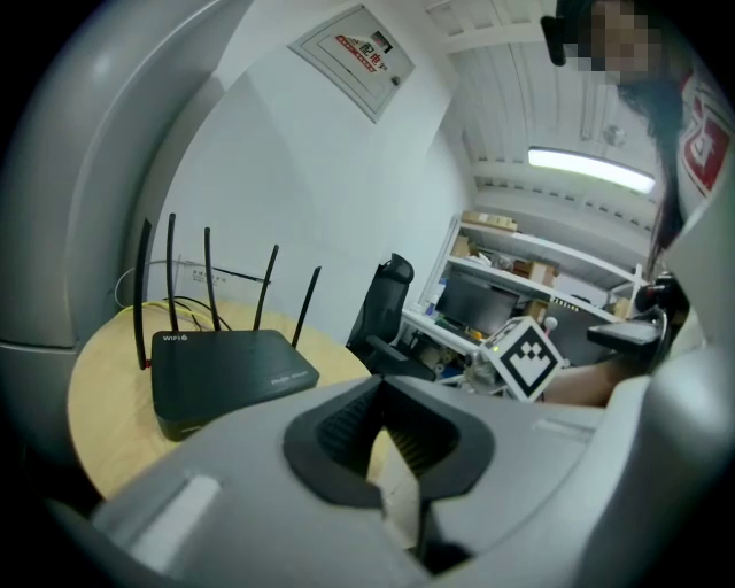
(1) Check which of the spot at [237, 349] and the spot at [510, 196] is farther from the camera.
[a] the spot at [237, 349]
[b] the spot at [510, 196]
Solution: [b]
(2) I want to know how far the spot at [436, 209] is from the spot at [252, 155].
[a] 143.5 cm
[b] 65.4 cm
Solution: [a]
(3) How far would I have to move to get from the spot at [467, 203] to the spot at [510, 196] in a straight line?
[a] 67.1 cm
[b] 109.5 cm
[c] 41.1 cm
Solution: [a]
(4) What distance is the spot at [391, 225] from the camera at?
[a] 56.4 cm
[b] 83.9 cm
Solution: [b]
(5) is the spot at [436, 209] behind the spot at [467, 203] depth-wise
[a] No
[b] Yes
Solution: [a]
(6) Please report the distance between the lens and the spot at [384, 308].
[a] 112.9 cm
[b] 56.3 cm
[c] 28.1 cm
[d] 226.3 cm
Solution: [a]
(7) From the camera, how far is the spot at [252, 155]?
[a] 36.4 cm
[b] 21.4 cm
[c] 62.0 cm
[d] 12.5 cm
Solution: [a]
